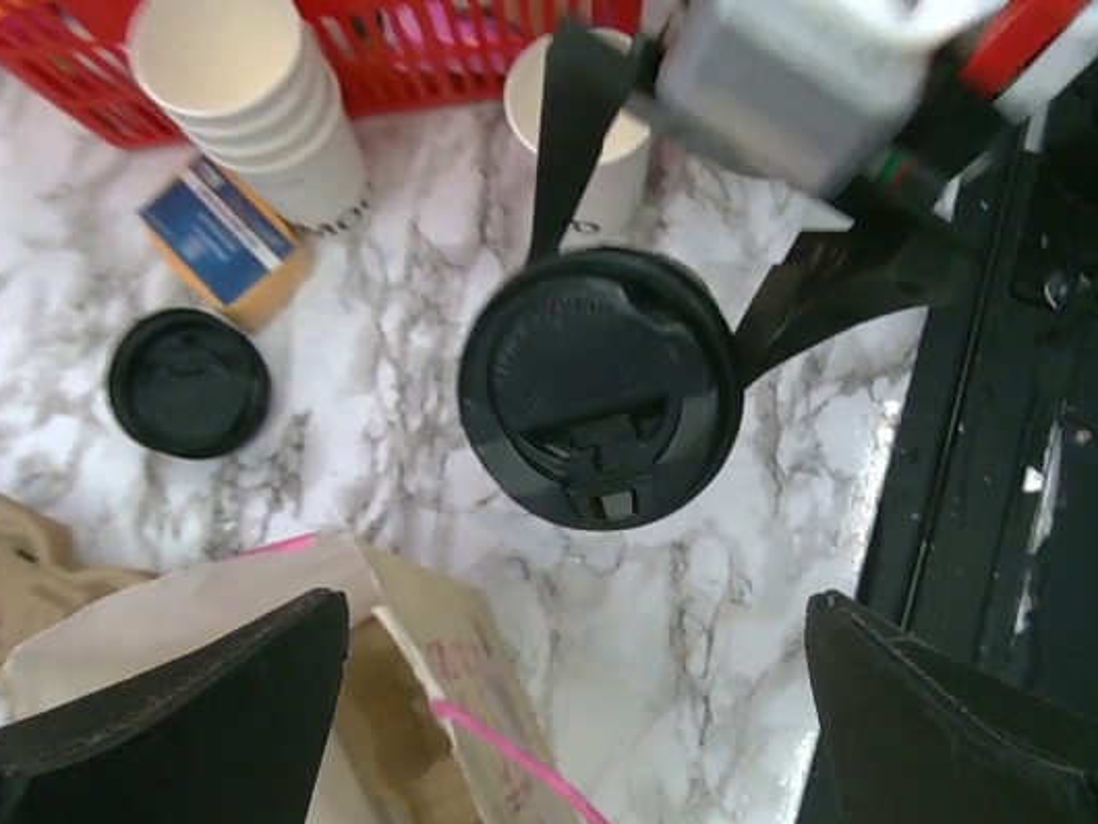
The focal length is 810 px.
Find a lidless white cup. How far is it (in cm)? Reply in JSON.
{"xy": [214, 61], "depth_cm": 41.4}
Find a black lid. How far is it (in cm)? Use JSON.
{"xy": [191, 384], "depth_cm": 51.7}
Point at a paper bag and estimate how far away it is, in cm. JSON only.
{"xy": [94, 657], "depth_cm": 27.0}
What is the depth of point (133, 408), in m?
0.513
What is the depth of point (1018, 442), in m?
0.520
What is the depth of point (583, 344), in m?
0.243
